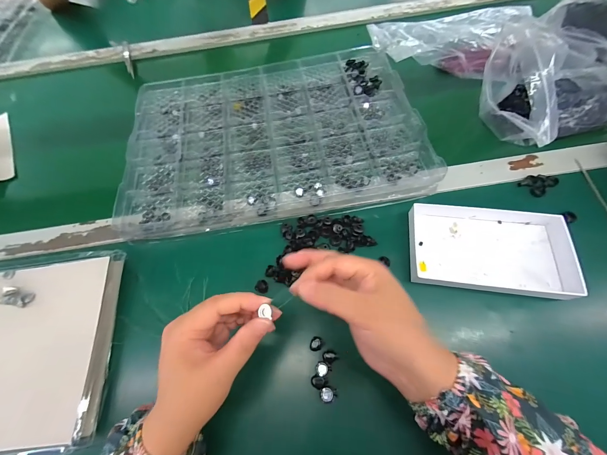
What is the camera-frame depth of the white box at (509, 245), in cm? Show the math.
Edges: (409, 244), (578, 258)
True size parallel to the image plane ≈ 21.0 cm
Apparent size = √((578 - 409)² + (258 - 244)²) = 170 px
Focal length ≈ 260 px
Depth = focal length · true size / apparent size = 260 · 21.0 / 170 = 32.1 cm
